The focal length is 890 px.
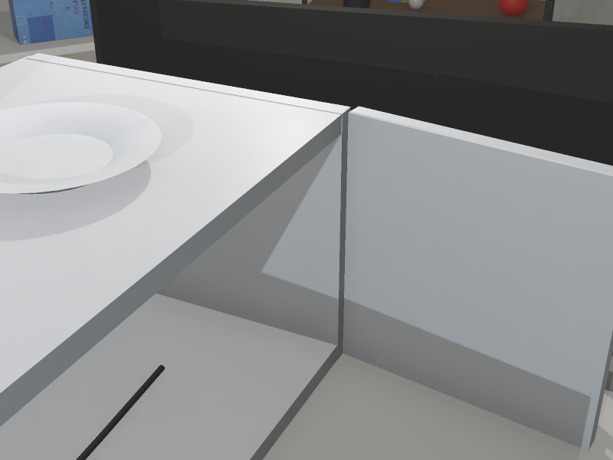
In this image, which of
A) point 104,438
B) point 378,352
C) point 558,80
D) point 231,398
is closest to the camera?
point 104,438

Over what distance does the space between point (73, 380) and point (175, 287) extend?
0.134 m

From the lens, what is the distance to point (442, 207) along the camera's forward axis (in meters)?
0.631

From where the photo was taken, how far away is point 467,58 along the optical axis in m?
0.965

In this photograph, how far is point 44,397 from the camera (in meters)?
0.680

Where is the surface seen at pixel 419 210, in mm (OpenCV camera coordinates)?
(82, -14, 644)

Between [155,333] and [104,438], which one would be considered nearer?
[104,438]

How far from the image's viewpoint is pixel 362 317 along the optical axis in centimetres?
72.0

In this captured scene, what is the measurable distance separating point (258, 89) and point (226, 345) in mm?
405

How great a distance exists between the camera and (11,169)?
0.548m

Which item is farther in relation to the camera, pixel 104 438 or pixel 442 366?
pixel 442 366

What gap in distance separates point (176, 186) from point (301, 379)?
23.0 centimetres

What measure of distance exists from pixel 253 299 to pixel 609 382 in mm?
298

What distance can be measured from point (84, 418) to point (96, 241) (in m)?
0.231

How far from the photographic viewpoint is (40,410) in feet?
2.187

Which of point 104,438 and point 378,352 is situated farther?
point 378,352

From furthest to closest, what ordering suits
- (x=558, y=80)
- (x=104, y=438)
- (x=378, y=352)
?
(x=558, y=80) → (x=378, y=352) → (x=104, y=438)

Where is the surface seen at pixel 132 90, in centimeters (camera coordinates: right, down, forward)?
(-13.4, -10.7, 68.2)

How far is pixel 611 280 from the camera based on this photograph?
1.900 ft

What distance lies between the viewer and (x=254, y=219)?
0.718 m

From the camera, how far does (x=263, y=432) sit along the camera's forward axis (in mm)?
646

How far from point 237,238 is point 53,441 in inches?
8.46

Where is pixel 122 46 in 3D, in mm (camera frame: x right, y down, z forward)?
(-222, -221, 1067)
